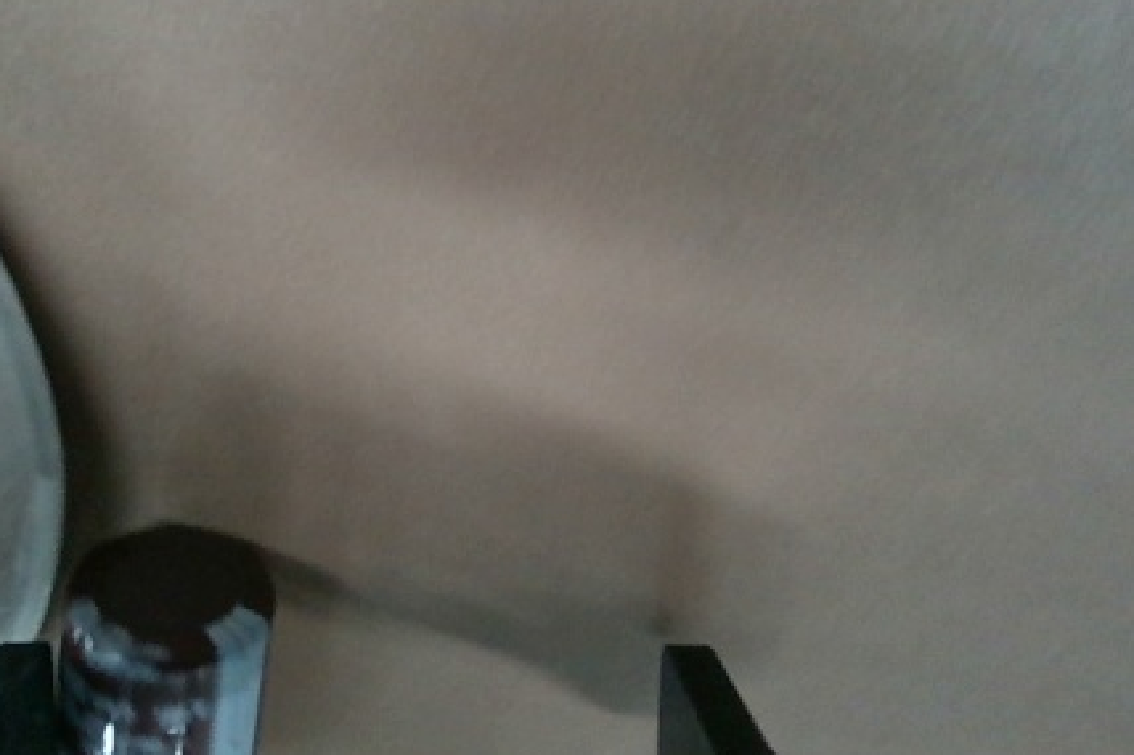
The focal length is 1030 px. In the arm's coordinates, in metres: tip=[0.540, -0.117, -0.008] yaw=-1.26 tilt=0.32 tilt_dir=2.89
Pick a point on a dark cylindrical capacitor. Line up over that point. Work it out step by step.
Dark cylindrical capacitor: pixel (165, 711)
Spot straight below the gripper: (358, 696)
Gap right in the image ≈ -0.019 m
Gap up in the image ≈ 0.019 m
Image right, in the arm's axes = (cos(yaw), sin(yaw)) = (cos(-1.26), sin(-1.26)) = (0.306, -0.952)
Image up, in the arm's axes = (-sin(yaw), cos(yaw)) = (0.952, 0.306)
Move = gap right · image right + gap up · image up = -0.019 · (0.306, -0.952) + 0.019 · (0.952, 0.306) = (0.012, 0.024) m
New position = tip + move = (0.540, -0.117) + (0.012, 0.024) = (0.552, -0.093) m
Length of the move = √(0.012² + 0.024²) = 0.027 m
Already lined up (within 0.02 m)? 0.027 ≥ 0.02, so no
